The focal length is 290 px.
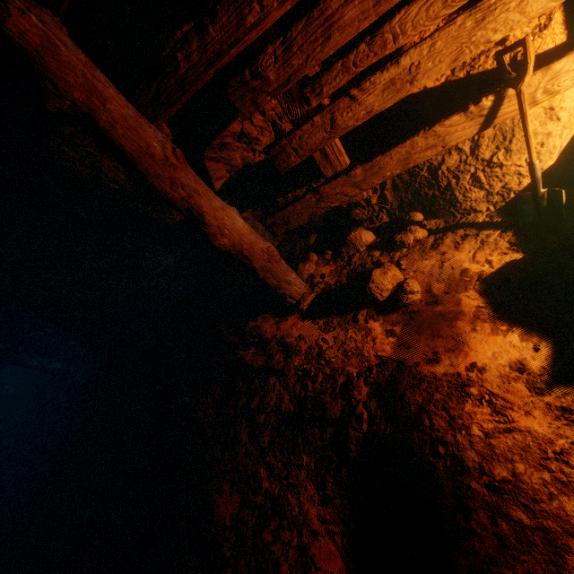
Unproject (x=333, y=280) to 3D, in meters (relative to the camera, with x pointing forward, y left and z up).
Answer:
(3.30, -0.53, 0.08)

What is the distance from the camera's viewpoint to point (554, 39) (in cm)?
179

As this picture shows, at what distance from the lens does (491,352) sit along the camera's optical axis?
1.92 m

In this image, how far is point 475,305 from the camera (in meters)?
2.17

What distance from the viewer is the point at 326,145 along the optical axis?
226 centimetres

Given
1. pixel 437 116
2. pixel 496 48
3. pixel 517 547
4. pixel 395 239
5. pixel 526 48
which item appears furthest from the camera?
pixel 395 239

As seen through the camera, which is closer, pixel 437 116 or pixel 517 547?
pixel 517 547

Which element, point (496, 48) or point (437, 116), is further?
point (437, 116)

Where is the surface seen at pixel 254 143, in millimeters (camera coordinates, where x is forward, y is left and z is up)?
(2904, 331, 1457)

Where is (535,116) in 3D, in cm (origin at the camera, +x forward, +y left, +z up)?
(205, -178, 122)

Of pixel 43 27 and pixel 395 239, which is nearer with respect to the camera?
pixel 43 27

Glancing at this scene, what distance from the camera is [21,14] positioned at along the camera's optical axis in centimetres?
148

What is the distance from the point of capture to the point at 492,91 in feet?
6.38

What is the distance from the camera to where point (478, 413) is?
177cm

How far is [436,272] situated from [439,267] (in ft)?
0.15

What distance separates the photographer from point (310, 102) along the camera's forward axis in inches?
78.3

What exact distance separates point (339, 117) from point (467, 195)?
4.62ft

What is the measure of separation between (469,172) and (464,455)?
216 centimetres

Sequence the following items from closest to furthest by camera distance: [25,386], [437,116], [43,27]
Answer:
[43,27], [437,116], [25,386]

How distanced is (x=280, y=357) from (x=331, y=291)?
933 mm

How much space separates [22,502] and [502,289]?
6944mm

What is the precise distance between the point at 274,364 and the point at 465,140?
2647 millimetres

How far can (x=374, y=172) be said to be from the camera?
92.9 inches
